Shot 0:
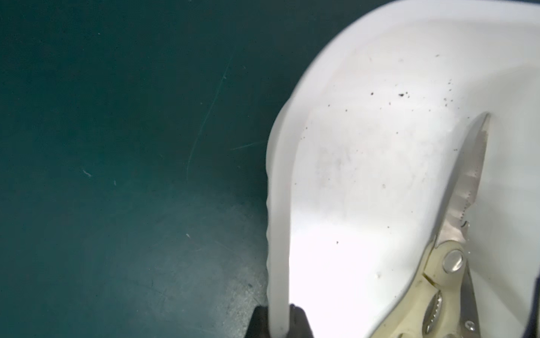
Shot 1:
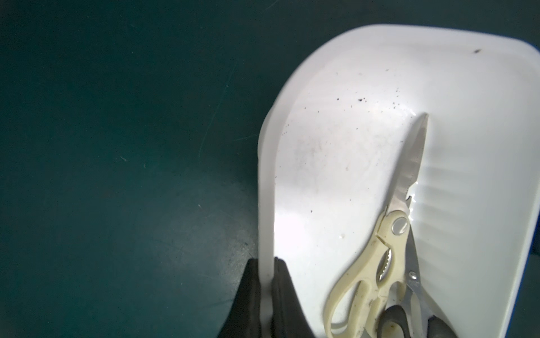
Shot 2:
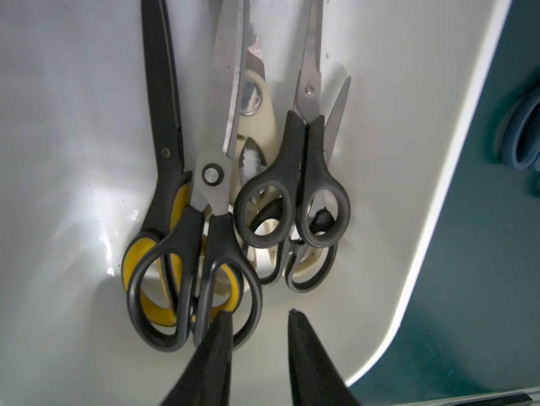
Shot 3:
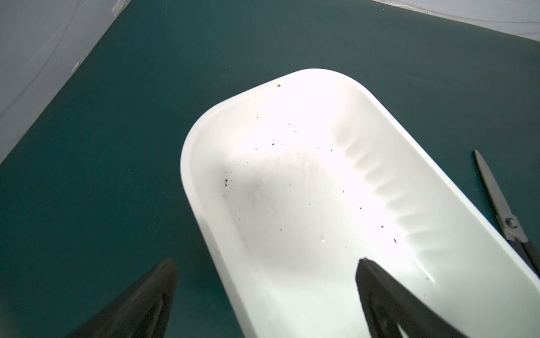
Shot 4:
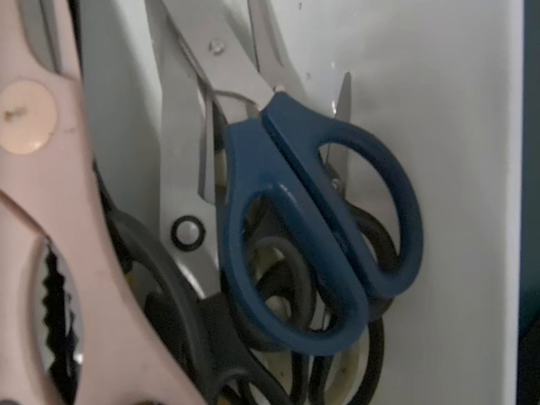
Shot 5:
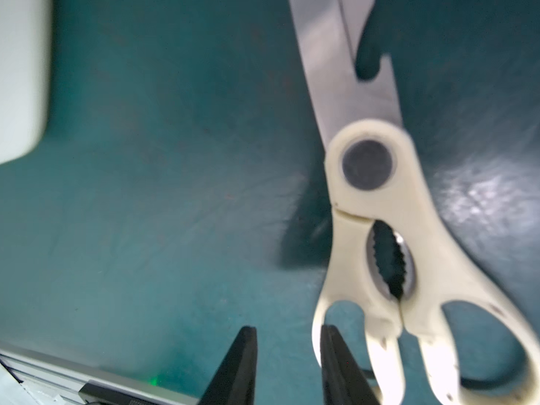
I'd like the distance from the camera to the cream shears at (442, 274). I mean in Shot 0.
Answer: approximately 156 mm
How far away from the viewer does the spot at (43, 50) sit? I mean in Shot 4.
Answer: approximately 89 mm
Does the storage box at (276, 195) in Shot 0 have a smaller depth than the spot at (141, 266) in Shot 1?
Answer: yes
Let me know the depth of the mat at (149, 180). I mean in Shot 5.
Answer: approximately 117 mm
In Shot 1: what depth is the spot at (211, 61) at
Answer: approximately 160 mm
